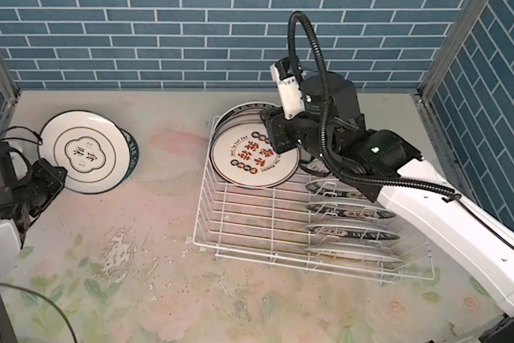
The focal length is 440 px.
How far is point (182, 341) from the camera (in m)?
0.820
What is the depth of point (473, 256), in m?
0.463
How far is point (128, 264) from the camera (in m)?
0.914
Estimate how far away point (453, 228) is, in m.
0.474
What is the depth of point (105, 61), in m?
1.193
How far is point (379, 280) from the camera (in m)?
0.888
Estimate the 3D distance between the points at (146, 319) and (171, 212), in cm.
23.5
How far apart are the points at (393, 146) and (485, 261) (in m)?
0.159
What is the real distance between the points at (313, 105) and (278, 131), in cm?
12.0
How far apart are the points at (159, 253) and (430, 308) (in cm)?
55.8
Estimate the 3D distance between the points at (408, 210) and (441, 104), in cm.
83.8
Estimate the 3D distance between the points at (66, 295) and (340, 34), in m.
0.890
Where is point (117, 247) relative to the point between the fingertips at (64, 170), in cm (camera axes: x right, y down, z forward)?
10.1, 16.9, 4.3
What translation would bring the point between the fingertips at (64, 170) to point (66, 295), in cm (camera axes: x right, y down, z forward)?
1.0, 24.9, -1.8
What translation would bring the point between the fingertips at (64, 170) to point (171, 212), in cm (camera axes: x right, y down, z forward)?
21.1, 10.5, 10.1
